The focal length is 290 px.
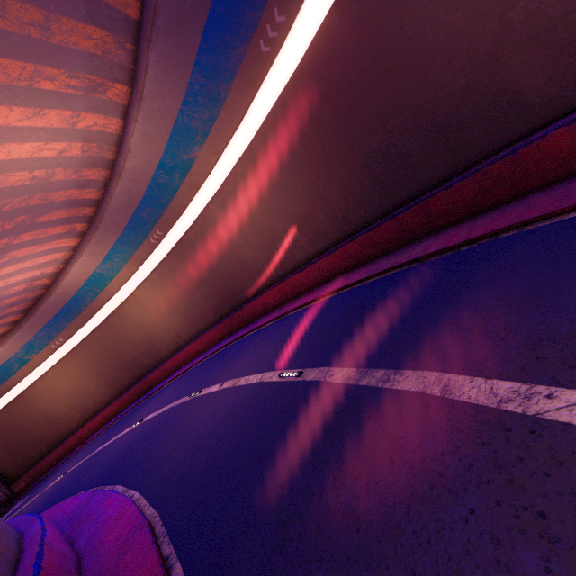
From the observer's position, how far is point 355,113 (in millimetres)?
10039

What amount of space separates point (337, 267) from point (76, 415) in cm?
3100

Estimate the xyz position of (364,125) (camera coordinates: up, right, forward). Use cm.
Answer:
(568, 269, 1008)

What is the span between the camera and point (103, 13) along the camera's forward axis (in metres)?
8.59

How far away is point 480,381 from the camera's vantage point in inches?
167

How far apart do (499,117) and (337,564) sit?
10263 mm

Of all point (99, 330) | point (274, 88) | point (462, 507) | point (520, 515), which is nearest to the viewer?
point (520, 515)

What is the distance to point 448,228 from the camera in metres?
9.70

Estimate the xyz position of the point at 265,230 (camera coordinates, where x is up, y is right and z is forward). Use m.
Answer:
(3.22, -1.24, 16.20)

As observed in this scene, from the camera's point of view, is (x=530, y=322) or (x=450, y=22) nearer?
(x=530, y=322)

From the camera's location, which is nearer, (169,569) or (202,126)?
(169,569)

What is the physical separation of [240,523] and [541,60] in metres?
11.5

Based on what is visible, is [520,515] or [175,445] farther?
[175,445]

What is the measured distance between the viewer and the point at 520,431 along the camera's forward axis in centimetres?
334

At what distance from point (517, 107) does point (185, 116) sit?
1217cm

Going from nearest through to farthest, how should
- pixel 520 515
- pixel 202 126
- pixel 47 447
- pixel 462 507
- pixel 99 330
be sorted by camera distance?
1. pixel 520 515
2. pixel 462 507
3. pixel 202 126
4. pixel 99 330
5. pixel 47 447

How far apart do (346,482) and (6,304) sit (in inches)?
1040

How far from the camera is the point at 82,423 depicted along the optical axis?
2897 centimetres

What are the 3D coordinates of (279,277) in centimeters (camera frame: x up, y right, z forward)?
(64, -53, 1772)

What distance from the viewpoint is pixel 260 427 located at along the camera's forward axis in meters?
7.48

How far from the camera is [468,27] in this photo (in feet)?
22.9

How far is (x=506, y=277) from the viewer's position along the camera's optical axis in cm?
578

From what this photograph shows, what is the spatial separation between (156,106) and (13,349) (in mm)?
26260
